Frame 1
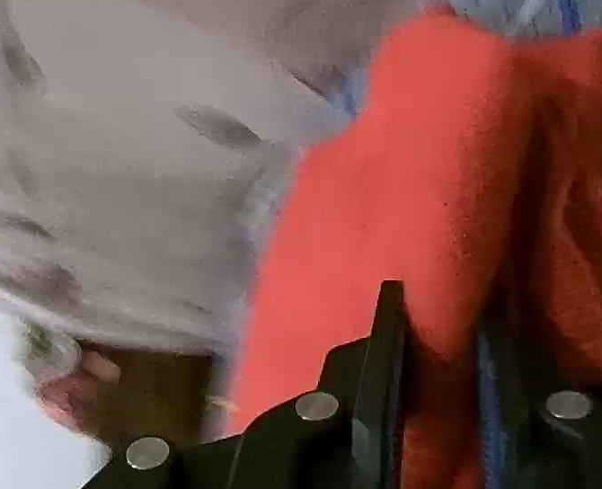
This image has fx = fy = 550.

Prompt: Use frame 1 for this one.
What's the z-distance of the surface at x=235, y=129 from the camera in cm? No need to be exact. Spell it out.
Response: Fifty-three centimetres.

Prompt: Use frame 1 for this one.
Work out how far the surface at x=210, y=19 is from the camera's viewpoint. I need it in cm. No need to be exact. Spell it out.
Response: Thirty-five centimetres.

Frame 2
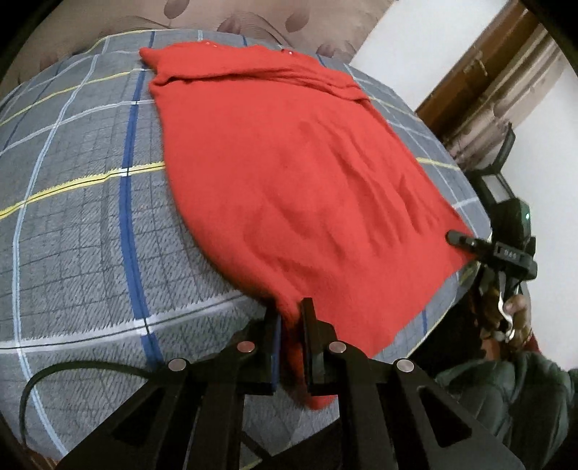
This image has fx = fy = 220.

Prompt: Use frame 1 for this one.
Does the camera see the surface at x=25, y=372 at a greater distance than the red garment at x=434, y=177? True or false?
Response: True.

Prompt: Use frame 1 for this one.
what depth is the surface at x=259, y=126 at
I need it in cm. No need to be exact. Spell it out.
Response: Fifty-one centimetres.

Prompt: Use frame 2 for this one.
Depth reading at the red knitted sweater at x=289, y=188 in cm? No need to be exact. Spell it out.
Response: Seventeen centimetres.

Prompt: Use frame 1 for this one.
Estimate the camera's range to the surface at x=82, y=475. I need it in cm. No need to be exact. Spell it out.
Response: One hundred fifty-seven centimetres.

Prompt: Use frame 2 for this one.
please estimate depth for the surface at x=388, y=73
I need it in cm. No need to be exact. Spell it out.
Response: Fifty-seven centimetres.

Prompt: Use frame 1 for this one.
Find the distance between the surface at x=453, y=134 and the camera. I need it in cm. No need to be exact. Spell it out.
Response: Eleven centimetres.

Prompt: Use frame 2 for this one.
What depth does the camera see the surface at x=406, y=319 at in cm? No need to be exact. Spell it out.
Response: Sixteen centimetres.

